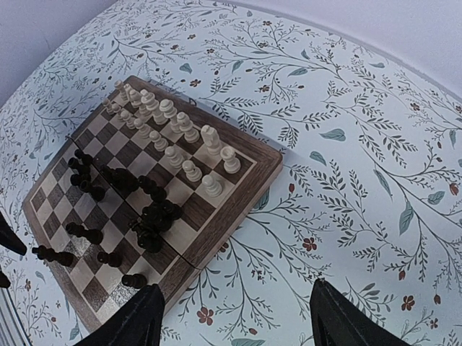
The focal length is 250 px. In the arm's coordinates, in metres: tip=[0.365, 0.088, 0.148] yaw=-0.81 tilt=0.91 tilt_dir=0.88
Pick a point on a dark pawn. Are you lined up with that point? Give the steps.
Dark pawn: pixel (112, 259)
Where the gripper would land if it went straight down: (258, 289)
Gap right in the image ≈ -0.144 m
Gap up in the image ≈ 0.026 m
Image right, in the arm's axes = (cos(yaw), sin(yaw)) = (cos(-0.81), sin(-0.81)) = (0.689, -0.724)
Image up, in the arm's axes = (-sin(yaw), cos(yaw)) = (0.724, 0.689)
Move = gap right × image right + gap up × image up = -0.144 × (0.689, -0.724) + 0.026 × (0.724, 0.689) = (-0.080, 0.122) m
Goal = tip + move = (0.365, 0.088) + (-0.080, 0.122) = (0.285, 0.210) m
Length of the move = √((-0.080)² + 0.122²) = 0.146 m
Lined up (within 0.02 m)? 0.146 ≥ 0.02, so no
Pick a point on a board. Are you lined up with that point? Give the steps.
Board: pixel (55, 203)
Where the gripper would land if it went straight down: (258, 289)
Gap right in the image ≈ -0.268 m
Gap up in the image ≈ 0.094 m
Image right, in the arm's axes = (cos(yaw), sin(yaw)) = (cos(-0.81), sin(-0.81)) = (0.689, -0.724)
Image up, in the arm's axes = (-sin(yaw), cos(yaw)) = (0.724, 0.689)
Move = gap right × image right + gap up × image up = -0.268 × (0.689, -0.724) + 0.094 × (0.724, 0.689) = (-0.117, 0.259) m
Goal = tip + move = (0.365, 0.088) + (-0.117, 0.259) = (0.248, 0.347) m
Length of the move = √((-0.117)² + 0.259²) = 0.284 m
Lined up (within 0.02 m)? 0.284 ≥ 0.02, so no
